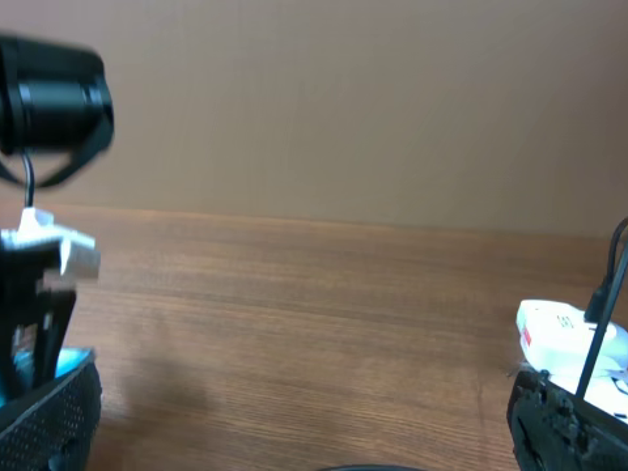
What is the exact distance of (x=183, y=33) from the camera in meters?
0.562

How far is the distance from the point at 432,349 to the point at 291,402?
13.8cm

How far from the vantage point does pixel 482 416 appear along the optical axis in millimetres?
318

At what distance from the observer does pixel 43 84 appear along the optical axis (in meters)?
0.242

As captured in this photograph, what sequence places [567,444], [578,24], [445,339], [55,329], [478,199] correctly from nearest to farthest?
1. [567,444]
2. [55,329]
3. [445,339]
4. [578,24]
5. [478,199]

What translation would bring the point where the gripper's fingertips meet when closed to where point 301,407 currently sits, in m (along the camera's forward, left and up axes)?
(0.231, 0.008, -0.098)

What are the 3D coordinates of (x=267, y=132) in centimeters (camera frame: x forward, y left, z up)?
(60.4, 6.6, 14.6)

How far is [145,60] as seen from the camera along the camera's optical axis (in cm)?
58.7

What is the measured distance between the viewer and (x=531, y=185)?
574 mm

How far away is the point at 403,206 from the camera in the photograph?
2.025 ft

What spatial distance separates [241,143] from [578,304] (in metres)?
0.467

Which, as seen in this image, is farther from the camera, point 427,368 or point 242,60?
point 242,60

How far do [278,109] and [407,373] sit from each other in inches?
15.39

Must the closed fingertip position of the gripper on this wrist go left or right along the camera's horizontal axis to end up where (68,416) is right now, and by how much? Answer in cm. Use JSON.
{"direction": "left", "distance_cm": 4.6}

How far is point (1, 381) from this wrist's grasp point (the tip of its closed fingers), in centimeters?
20.6

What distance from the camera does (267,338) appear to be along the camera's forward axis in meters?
0.400

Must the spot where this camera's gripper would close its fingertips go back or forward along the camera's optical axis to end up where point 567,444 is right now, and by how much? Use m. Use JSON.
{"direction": "back", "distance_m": 0.019}

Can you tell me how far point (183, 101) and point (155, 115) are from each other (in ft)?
0.175

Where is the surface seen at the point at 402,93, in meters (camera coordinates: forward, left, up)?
(0.549, -0.114, 0.183)

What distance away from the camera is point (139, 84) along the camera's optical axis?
605 mm

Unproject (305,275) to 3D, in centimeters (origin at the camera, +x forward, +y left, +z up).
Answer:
(50.5, 1.0, -4.7)

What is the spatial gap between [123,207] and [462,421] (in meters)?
0.606

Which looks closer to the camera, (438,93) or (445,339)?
(445,339)

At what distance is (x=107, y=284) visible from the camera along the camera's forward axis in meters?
0.485

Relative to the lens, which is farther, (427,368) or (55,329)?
(427,368)

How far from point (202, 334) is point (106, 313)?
0.112 metres

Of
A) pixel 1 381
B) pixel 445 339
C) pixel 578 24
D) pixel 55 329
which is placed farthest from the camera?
pixel 578 24
